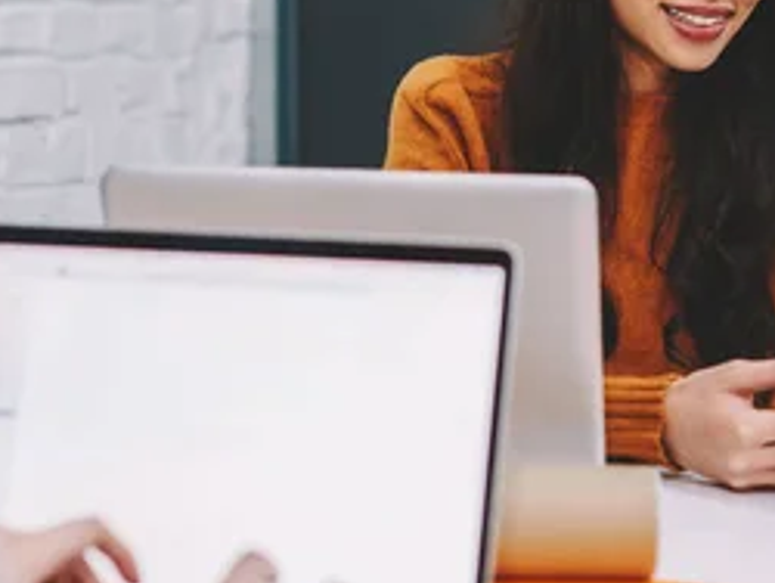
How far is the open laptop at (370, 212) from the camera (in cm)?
114.8
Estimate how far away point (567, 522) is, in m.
1.089
